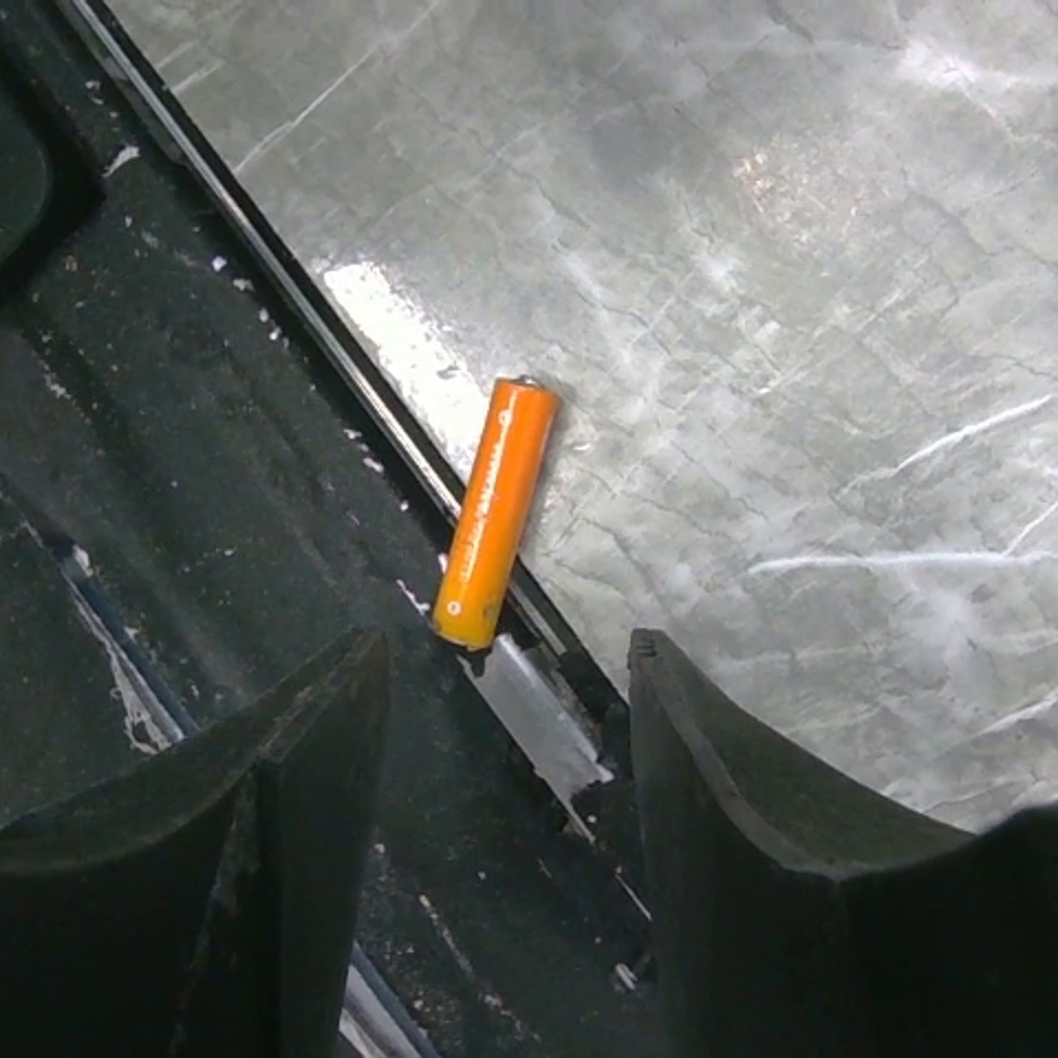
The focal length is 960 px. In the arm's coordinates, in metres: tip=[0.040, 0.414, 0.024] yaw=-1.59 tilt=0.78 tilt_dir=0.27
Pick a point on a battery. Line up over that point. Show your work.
Battery: at (499, 494)
Spot straight below the gripper: (526, 626)
Offset right in the image ≈ -0.001 m
Offset up in the image ≈ 0.023 m
Image right, in the arm's axes = (cos(yaw), sin(yaw)) = (cos(-1.59), sin(-1.59)) = (-0.019, -1.000)
Image up, in the arm's axes = (-sin(yaw), cos(yaw)) = (1.000, -0.019)
Move = offset right × image right + offset up × image up = -0.001 × (-0.019, -1.000) + 0.023 × (1.000, -0.019) = (0.023, 0.001) m
Target = tip + move = (0.040, 0.414) + (0.023, 0.001) = (0.063, 0.415) m
Length of the move = √(0.023² + 0.001²) = 0.023 m
Already lined up (within 0.02 m)? 0.023 ≥ 0.02, so no
